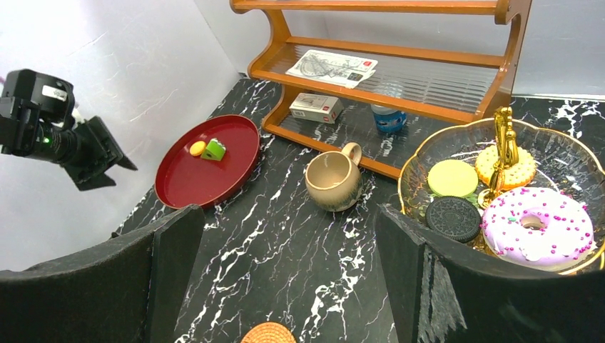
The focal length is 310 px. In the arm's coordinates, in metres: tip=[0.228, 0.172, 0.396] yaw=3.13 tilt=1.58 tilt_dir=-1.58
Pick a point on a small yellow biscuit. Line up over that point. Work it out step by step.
Small yellow biscuit: pixel (452, 180)
Spot straight below the gripper: below the picture
Gap right in the picture ≈ 0.106 m
Gap up in the picture ≈ 0.101 m
Picture right, in the arm's axes = (cos(yaw), sin(yaw)) = (cos(3.13), sin(3.13)) = (-1.000, 0.012)
Picture up, in the arm's axes = (-sin(yaw), cos(yaw)) = (-0.012, -1.000)
Move = gap right · picture right + gap up · picture up = 0.106 · (-1.000, 0.012) + 0.101 · (-0.012, -1.000) = (-0.107, -0.100) m
Target = tip + move = (0.228, 0.172) + (-0.107, -0.100) = (0.121, 0.072) m
Length of the move = √((-0.107)² + (-0.100)²) = 0.146 m
Lined up before the move (within 0.02 m)? 0.146 ≥ 0.02, so no
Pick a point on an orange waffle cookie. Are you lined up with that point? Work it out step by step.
Orange waffle cookie: pixel (519, 174)
Spot straight below the gripper: below the picture
Gap right in the picture ≈ 0.160 m
Gap up in the picture ≈ 0.091 m
Picture right, in the arm's axes = (cos(yaw), sin(yaw)) = (cos(3.13), sin(3.13)) = (-1.000, 0.012)
Picture up, in the arm's axes = (-sin(yaw), cos(yaw)) = (-0.012, -1.000)
Move = gap right · picture right + gap up · picture up = 0.160 · (-1.000, 0.012) + 0.091 · (-0.012, -1.000) = (-0.161, -0.089) m
Target = tip + move = (0.228, 0.172) + (-0.161, -0.089) = (0.067, 0.083) m
Length of the move = √((-0.161)² + (-0.089)²) = 0.184 m
Lined up (within 0.02 m)? 0.184 ≥ 0.02, so no
